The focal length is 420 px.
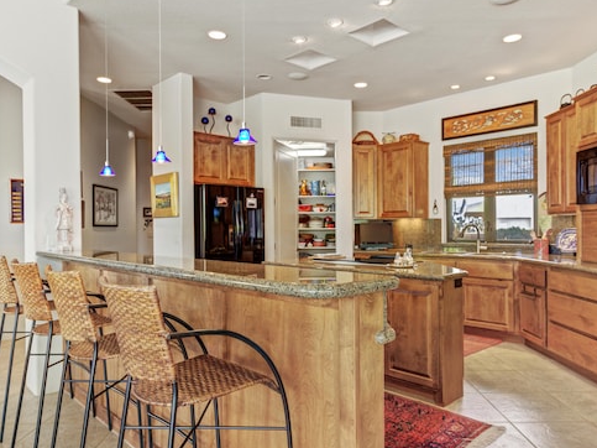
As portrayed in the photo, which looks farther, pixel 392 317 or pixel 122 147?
pixel 122 147

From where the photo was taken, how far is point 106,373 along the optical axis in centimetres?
280

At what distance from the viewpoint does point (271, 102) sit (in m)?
5.77

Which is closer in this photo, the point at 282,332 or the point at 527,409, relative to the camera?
the point at 282,332

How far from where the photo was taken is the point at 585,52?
4.39 m

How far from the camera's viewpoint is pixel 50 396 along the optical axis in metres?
3.28

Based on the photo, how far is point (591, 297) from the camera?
3379mm

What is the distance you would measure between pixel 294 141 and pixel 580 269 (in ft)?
12.1

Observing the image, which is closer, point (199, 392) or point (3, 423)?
point (199, 392)

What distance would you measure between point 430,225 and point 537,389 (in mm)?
3102

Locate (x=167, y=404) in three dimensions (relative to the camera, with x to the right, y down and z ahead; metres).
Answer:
(-0.43, 0.59, 1.38)

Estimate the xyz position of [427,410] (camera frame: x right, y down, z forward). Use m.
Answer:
(0.88, 1.27, 2.87)

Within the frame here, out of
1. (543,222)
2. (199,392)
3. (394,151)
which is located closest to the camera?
(199,392)

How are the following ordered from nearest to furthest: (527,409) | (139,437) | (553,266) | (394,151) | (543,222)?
(139,437)
(527,409)
(553,266)
(543,222)
(394,151)

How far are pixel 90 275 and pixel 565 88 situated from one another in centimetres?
528

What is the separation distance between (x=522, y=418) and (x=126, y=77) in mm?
5262

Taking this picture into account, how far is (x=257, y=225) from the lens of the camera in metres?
5.54

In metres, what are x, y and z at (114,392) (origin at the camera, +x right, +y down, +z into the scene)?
(-1.19, 1.09, 2.75)

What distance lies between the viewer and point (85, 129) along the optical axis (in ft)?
20.5

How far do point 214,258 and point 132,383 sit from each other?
3446mm

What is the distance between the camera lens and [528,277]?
429cm

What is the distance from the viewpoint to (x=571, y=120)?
408 cm

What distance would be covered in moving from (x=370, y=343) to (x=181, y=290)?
1.07m
